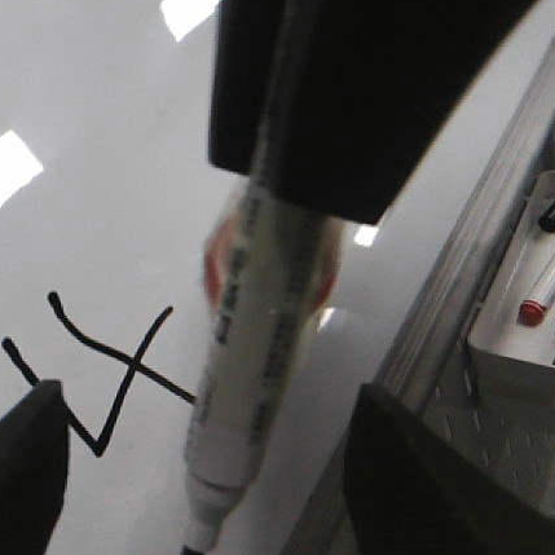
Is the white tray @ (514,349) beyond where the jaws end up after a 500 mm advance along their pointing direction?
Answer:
No.
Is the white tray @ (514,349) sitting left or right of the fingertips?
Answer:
right
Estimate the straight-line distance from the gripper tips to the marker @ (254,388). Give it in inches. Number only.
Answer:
0.4
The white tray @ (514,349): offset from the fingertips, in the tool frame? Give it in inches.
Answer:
right 8.1, down 5.5, forward 10.7
